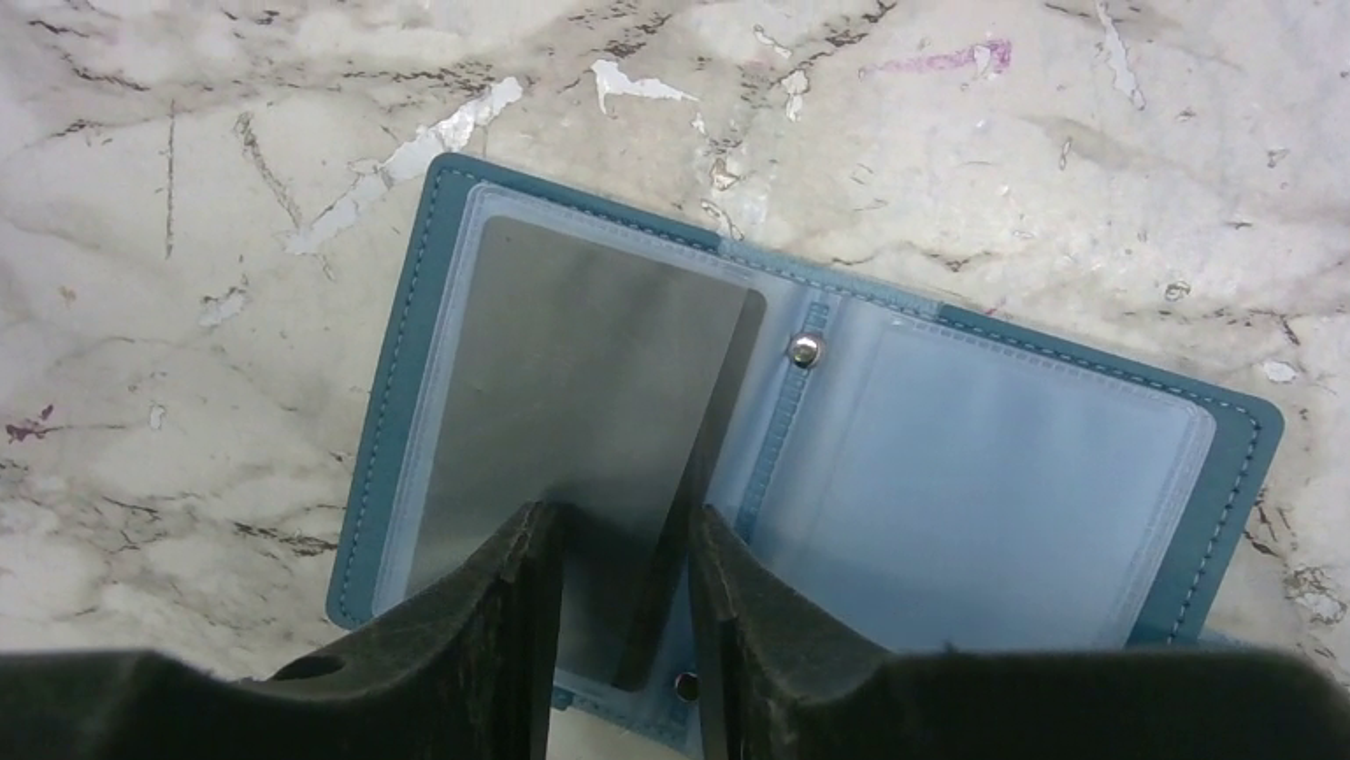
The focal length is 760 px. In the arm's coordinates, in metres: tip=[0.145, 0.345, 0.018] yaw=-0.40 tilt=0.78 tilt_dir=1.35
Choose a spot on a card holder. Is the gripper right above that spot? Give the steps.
Card holder: at (983, 481)
Spot straight below the gripper: (631, 514)
Error right in the picture ≈ 0.068 m
Error up in the picture ≈ 0.008 m
Picture right, in the arm's axes = (cos(yaw), sin(yaw)) = (cos(-0.40), sin(-0.40)) = (0.921, -0.389)
Picture up, in the arm's axes = (-sin(yaw), cos(yaw)) = (0.389, 0.921)
Move = error right × picture right + error up × picture up = 0.068 × (0.921, -0.389) + 0.008 × (0.389, 0.921) = (0.066, -0.019) m
Target = tip + move = (0.145, 0.345) + (0.066, -0.019) = (0.211, 0.326) m
Distance to move = √(0.066² + (-0.019)²) = 0.069 m
Lined up (within 0.02 m)? 0.069 ≥ 0.02, so no
